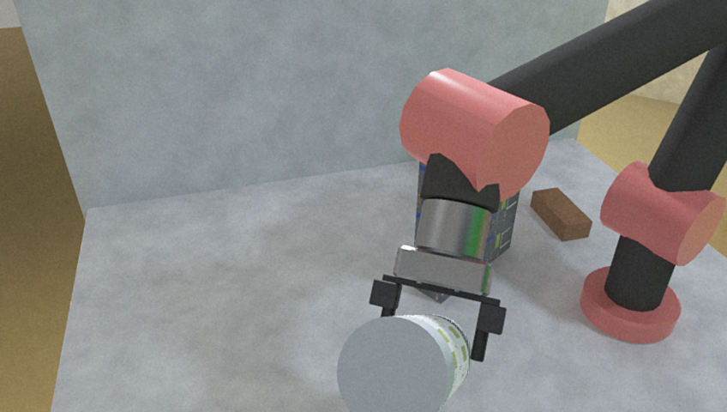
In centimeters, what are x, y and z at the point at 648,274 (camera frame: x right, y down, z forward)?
(36.3, 8.7, 73.5)

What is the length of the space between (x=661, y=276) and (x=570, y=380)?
0.177 m

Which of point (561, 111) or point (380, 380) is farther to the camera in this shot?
point (561, 111)

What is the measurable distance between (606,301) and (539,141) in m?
0.358

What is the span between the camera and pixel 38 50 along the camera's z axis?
871 millimetres

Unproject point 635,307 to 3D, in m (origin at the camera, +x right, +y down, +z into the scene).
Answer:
(0.362, 0.135, 0.768)

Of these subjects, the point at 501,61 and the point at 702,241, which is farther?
the point at 501,61

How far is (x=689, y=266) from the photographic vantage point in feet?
2.961

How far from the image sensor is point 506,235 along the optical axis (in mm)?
909

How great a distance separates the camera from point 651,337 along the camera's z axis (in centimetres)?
76.0

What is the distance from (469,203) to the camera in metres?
0.516

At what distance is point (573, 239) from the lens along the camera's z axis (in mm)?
957

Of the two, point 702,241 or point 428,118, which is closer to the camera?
point 428,118

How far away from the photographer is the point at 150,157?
3.324 ft

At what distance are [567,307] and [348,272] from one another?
32.5 centimetres

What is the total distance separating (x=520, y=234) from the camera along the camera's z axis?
3.184 feet

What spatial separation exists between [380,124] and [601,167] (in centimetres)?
45.4
